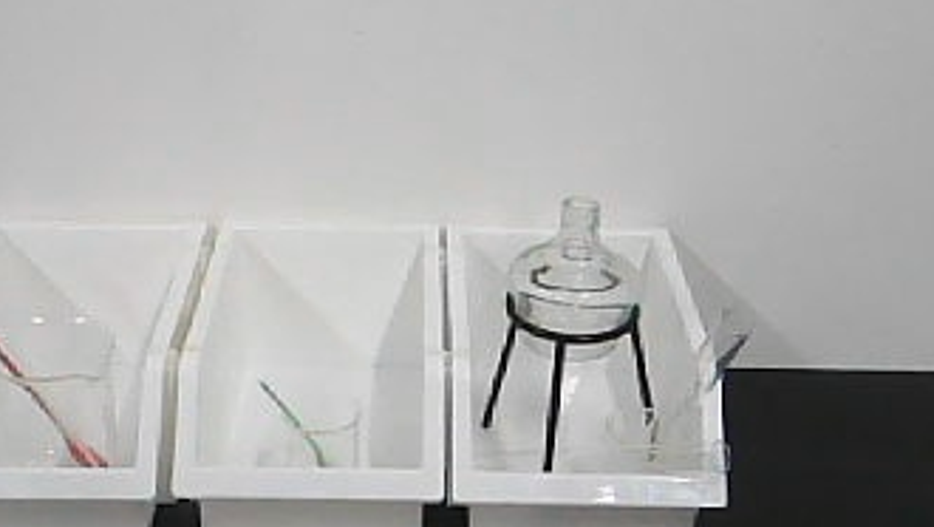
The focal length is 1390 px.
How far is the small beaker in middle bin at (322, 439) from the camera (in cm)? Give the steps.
Actual size ~ 5.8 cm
Endpoints: (278, 439), (366, 439)
Size in the image = 366 - 278 = 88 px
Depth = focal length * actual size / size in the image = 1390 * 5.8 / 88 = 91.6 cm
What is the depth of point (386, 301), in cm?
98.2
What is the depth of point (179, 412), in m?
0.80
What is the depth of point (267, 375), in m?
1.00
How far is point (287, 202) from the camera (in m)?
0.96
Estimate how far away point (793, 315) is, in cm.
99.4
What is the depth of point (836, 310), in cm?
99.1
